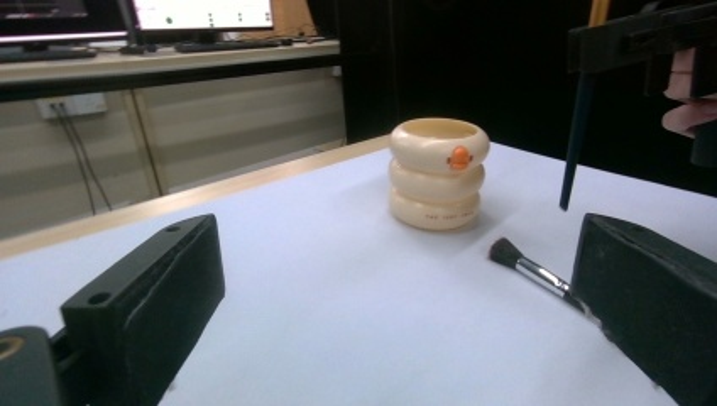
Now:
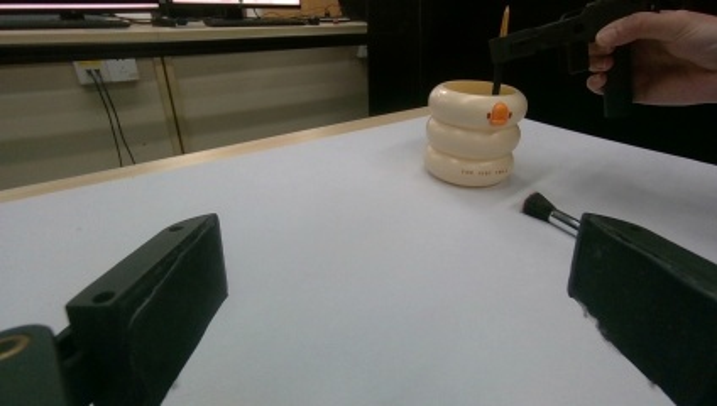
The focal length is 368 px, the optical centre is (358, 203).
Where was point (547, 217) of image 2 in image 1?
[513, 264]
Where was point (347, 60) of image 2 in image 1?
[322, 79]
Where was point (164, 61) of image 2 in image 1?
[134, 91]
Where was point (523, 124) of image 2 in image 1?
[493, 153]
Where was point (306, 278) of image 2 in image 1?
[257, 357]
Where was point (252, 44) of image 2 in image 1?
[222, 72]
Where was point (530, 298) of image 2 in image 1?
[494, 368]
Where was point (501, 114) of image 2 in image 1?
[461, 158]
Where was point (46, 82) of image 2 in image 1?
[6, 117]
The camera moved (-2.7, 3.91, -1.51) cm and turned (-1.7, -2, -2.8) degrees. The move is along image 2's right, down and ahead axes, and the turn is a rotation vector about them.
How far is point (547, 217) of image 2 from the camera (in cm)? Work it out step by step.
Same point in image 1: (513, 264)
Lens distortion: small
Corrected for the turn = (513, 264) rotated by (1.7, 2, 2.8) degrees = (525, 262)
Parallax in y = 262 − 217 = 45 px
Pixels from centre = 262 − 203 = 59 px
Depth = (focal length × move down − pixels from centre × move ahead) ÷ parallax = (368 × 3.91 − 59 × (-1.51)) ÷ 45 = (1438.88 − (-89.09)) ÷ 45 = 1527.97 ÷ 45 = 34.0 cm
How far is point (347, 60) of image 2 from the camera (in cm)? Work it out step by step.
Same point in image 1: (322, 79)
Lens distortion: small
Corrected for the turn = (322, 79) rotated by (1.7, 2, 2.8) degrees = (341, 66)
Parallax in x = 341 − 347 = -6 px, too small to triangulate
Depth by eye ≈ 182.7 cm
